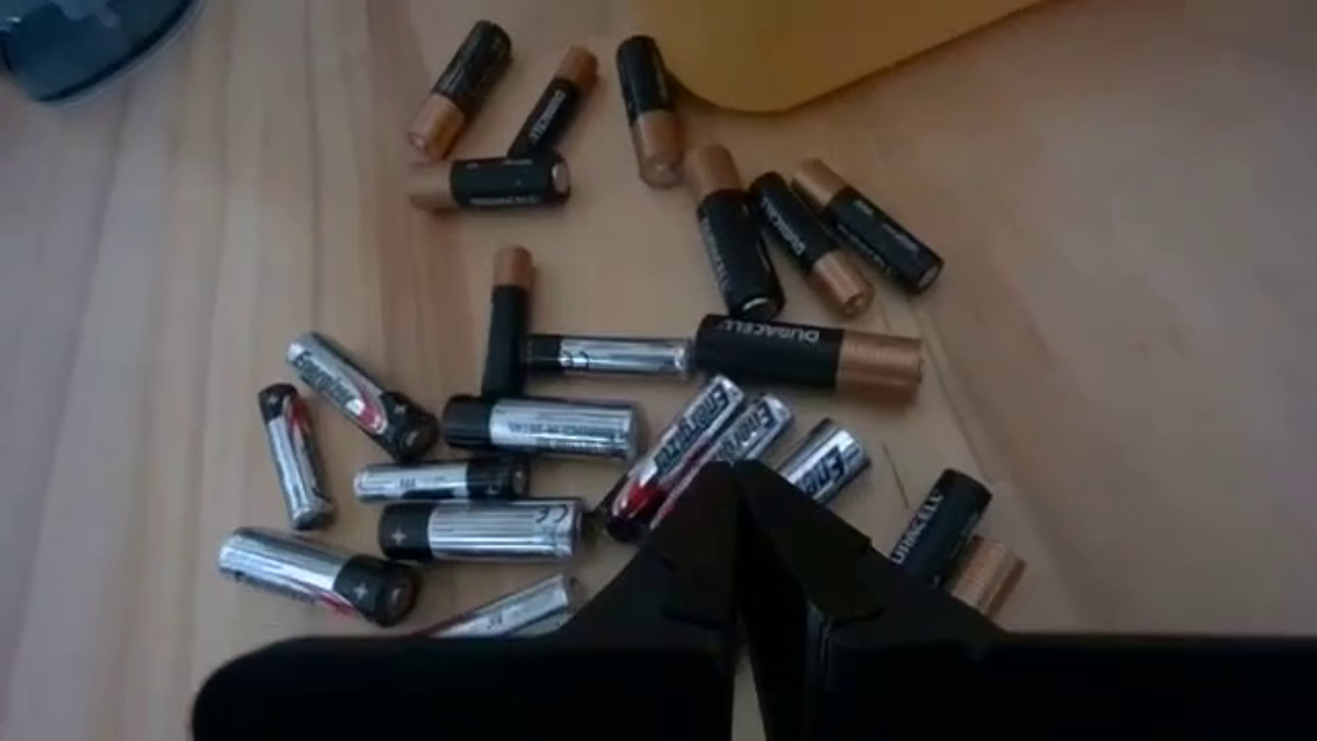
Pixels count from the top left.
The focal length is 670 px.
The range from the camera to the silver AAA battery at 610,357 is 16.1 cm.
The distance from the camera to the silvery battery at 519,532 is 14.5 cm.
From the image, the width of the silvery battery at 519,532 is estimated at 1.3 cm.
